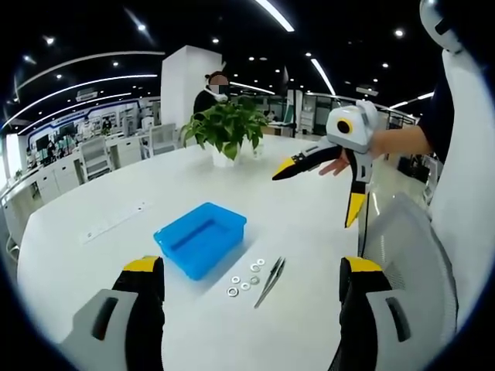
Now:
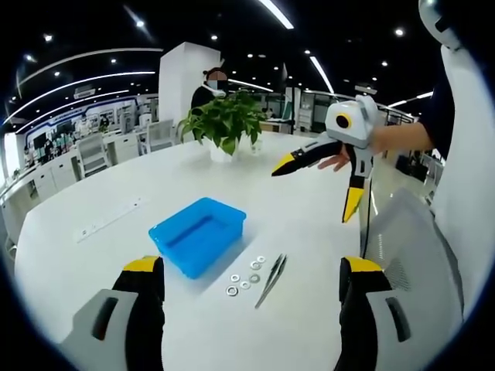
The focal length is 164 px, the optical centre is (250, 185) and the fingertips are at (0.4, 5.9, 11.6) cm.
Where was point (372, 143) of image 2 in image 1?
[372, 148]
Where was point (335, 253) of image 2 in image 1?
[335, 258]
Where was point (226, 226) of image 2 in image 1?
[227, 230]
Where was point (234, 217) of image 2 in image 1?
[235, 222]
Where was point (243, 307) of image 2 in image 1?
[243, 308]
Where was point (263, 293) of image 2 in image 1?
[262, 294]
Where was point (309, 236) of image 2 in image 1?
[309, 240]
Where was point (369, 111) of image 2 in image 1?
[369, 117]
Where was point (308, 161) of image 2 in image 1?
[308, 166]
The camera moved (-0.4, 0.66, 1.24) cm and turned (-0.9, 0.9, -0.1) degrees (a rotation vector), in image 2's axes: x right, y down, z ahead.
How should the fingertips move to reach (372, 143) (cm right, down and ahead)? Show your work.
Match in image 1: (372, 148)
Lens distortion: too large to triangulate
Depth ≈ 21.7 cm
Right of the camera ≈ 20.9 cm
Down from the camera ≈ -7.3 cm
From the fingertips = (right, down, depth) − fingertips = (20.9, -7.3, 21.7) − (0.4, 5.9, 11.6) = (20.5, -13.2, 10.1) cm
If I closed now, would that point be between the fingertips? no
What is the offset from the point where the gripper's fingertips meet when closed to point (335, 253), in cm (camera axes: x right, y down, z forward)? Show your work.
Match in image 1: (335, 258)
Lens distortion: too large to triangulate
Depth ≈ 28.6 cm
Right of the camera ≈ 17.5 cm
Down from the camera ≈ 14.2 cm
From the fingertips = (right, down, depth) − fingertips = (17.5, 14.2, 28.6) − (0.4, 5.9, 11.6) = (17.1, 8.3, 17.0) cm
If I closed now, would that point be between the fingertips? no
